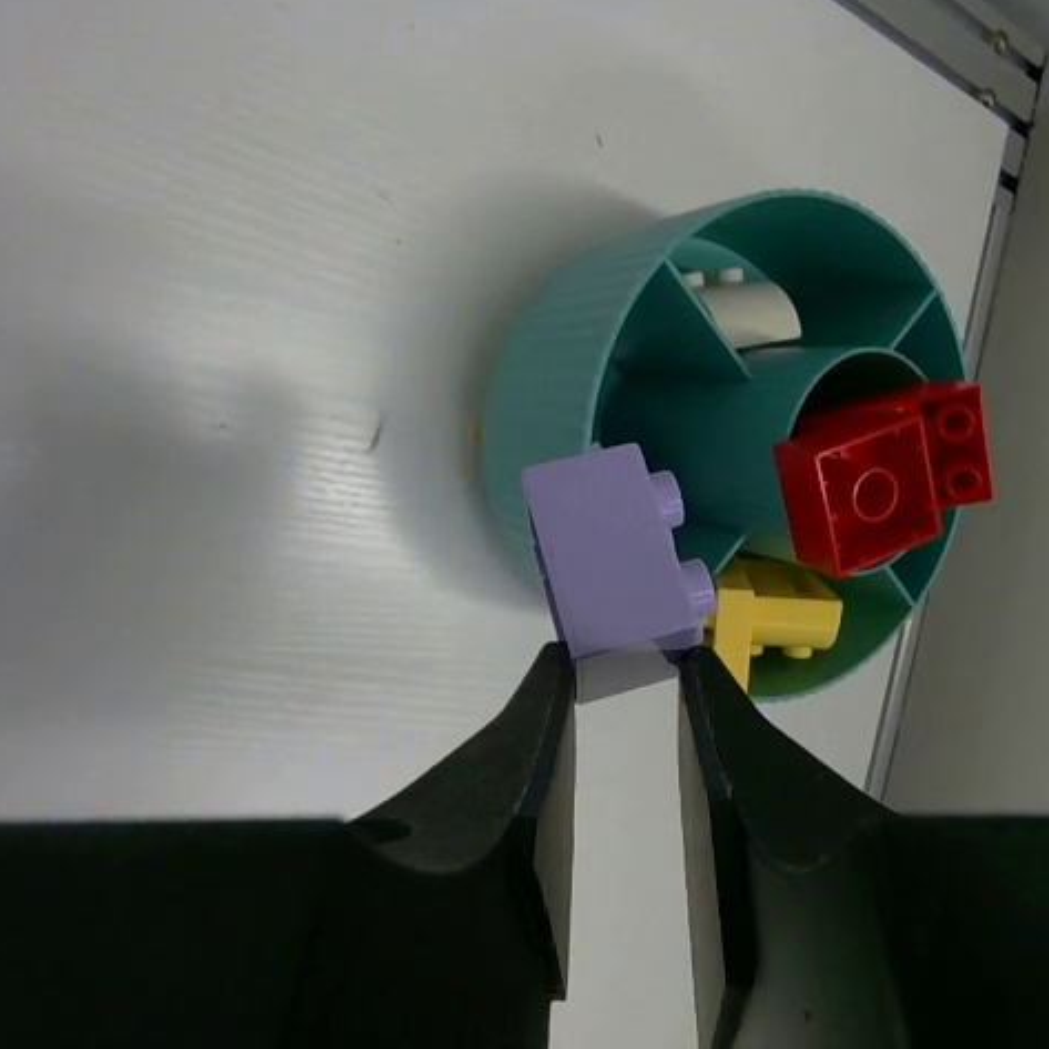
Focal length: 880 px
(1) To get the purple brick @ (617, 551) sharp after focusing on the yellow brick @ (779, 613), would the focus have to move farther out?
Solution: no
(2) If this photo were printed on clear film and viewed from the front, would the yellow brick @ (779, 613) be on the left or right of the purple brick @ (617, 551)?
Solution: right
(3) Suppose a cable pulls the yellow brick @ (779, 613) and the purple brick @ (617, 551) toward the lens at the same speed. Does the yellow brick @ (779, 613) arrive first?
Solution: no
(4) Excluding the object nearer the right edge of the view, which one remains, the yellow brick @ (779, 613) or the purple brick @ (617, 551)?
Solution: the purple brick
